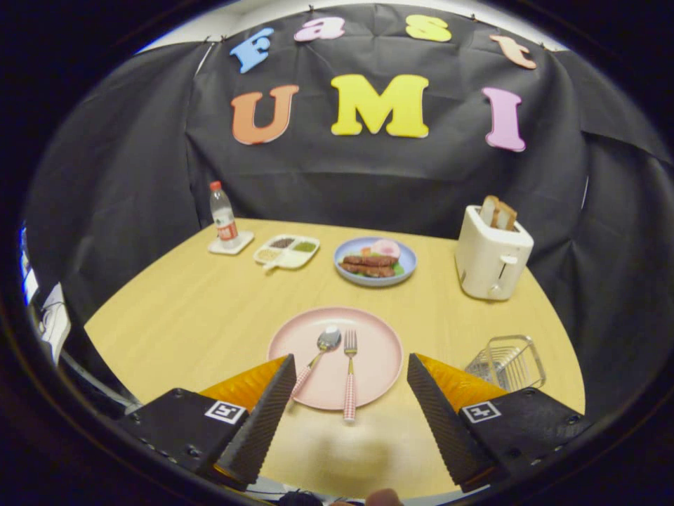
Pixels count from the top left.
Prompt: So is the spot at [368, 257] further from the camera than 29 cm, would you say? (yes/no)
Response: yes

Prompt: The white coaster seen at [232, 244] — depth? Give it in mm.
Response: 612 mm

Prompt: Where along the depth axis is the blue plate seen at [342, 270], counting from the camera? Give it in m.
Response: 0.481 m

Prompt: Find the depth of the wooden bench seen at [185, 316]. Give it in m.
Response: 0.369 m

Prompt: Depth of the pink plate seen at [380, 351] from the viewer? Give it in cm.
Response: 30.7 cm

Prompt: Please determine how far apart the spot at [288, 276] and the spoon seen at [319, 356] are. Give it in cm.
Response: 25.2 cm

